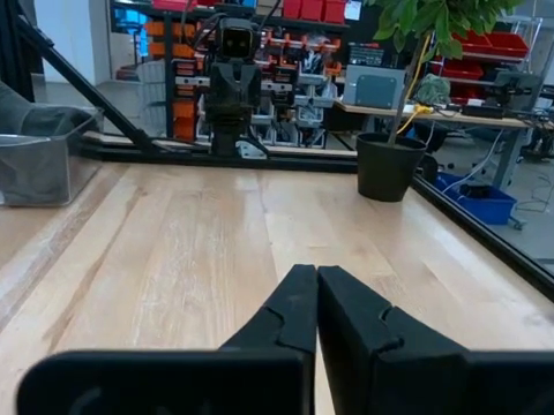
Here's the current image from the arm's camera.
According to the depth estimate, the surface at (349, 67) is 2.35 metres from the camera.
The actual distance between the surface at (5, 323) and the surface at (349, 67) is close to 2.36 metres.
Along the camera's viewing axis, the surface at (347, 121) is 2.80 metres out.
